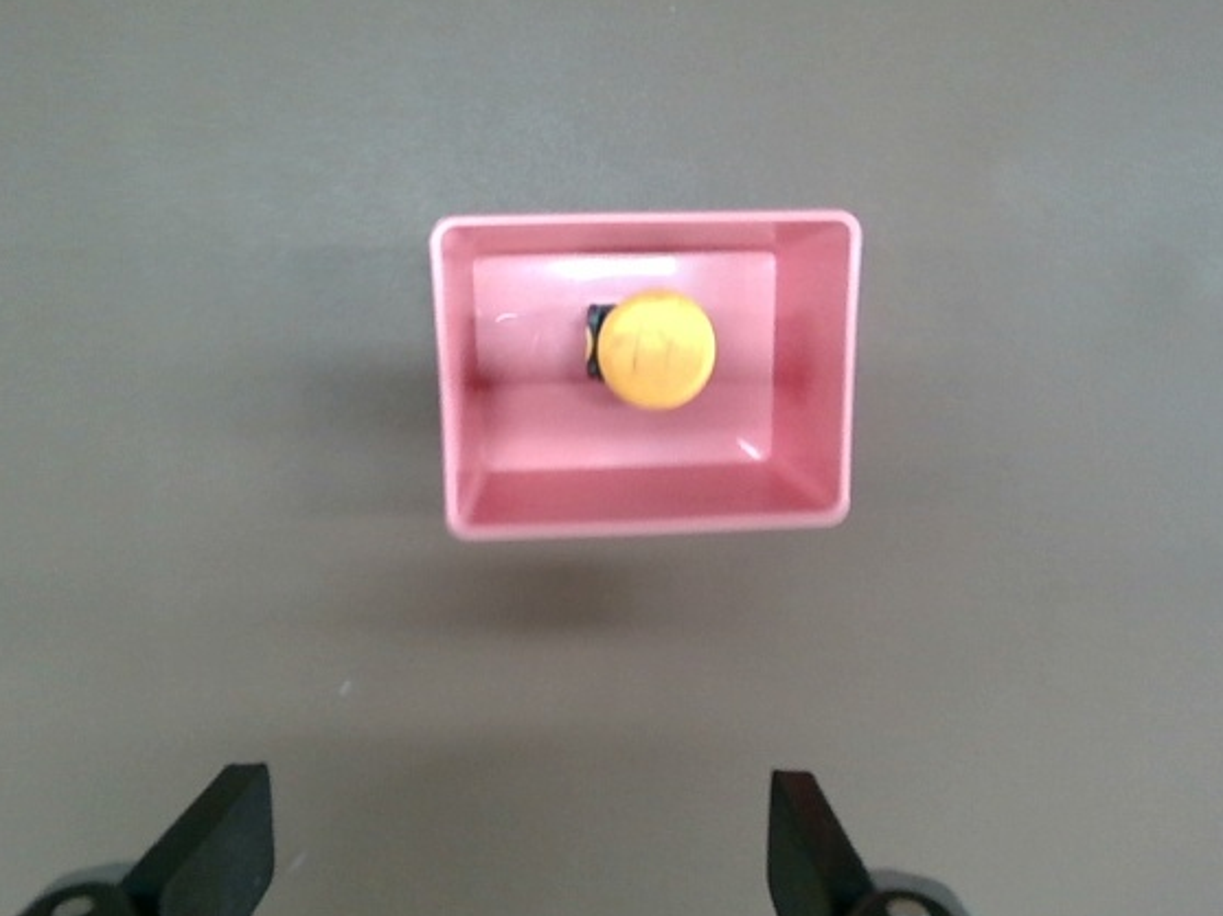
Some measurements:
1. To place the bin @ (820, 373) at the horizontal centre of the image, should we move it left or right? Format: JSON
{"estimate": "left"}
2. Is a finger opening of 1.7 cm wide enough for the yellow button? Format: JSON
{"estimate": false}
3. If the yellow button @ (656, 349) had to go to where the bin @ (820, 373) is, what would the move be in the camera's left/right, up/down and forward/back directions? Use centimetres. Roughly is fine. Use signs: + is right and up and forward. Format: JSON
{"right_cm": 7, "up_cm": 0, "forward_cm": 5}
